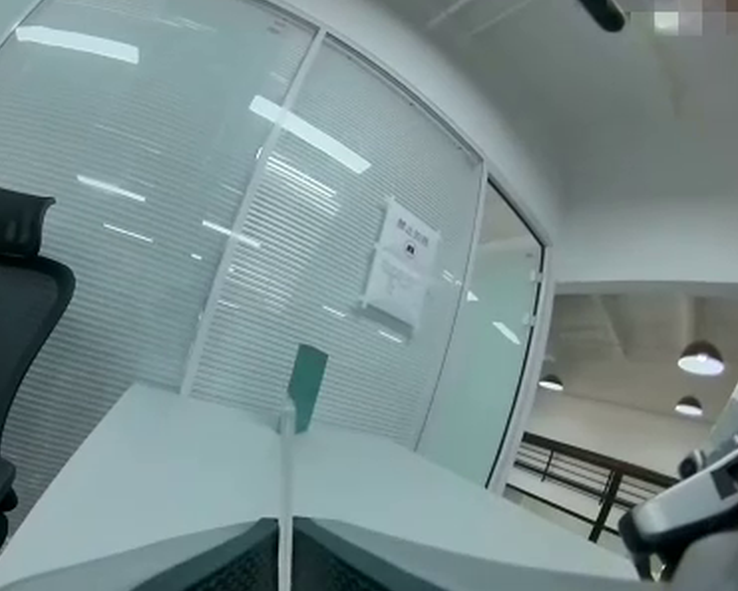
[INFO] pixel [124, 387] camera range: 25.6 inches
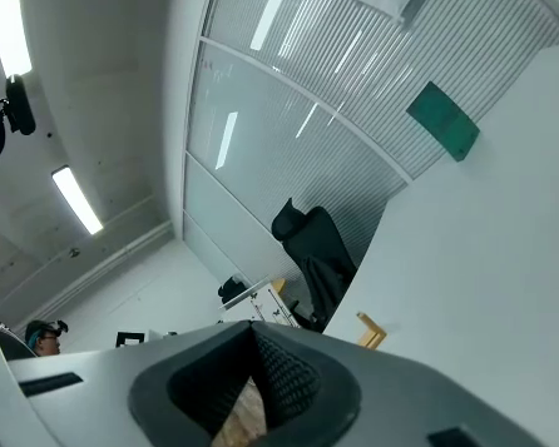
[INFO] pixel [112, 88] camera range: 58.7 inches
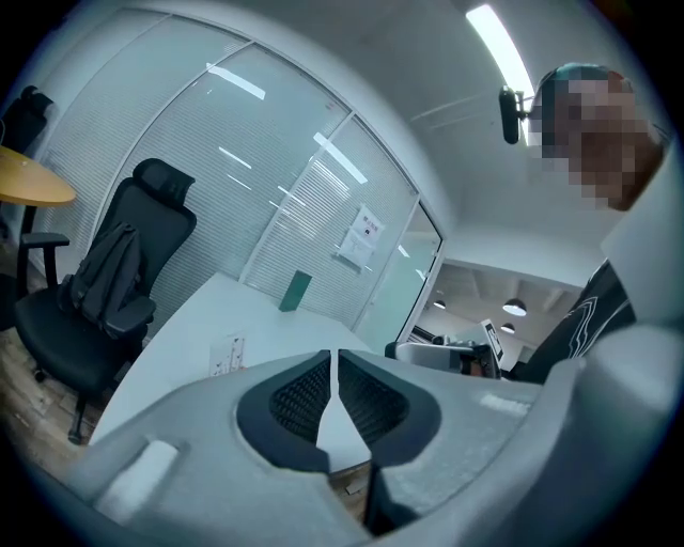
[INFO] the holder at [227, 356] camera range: 8.7 inches
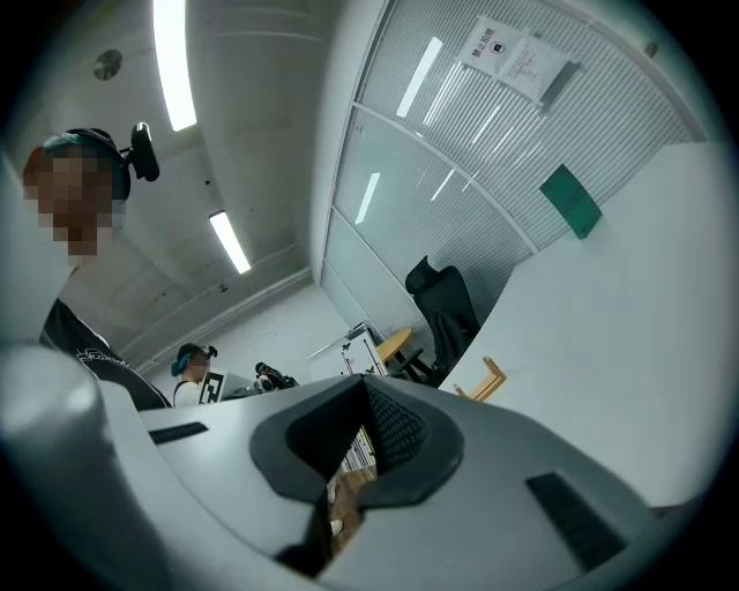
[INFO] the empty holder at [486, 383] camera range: 12.3 inches
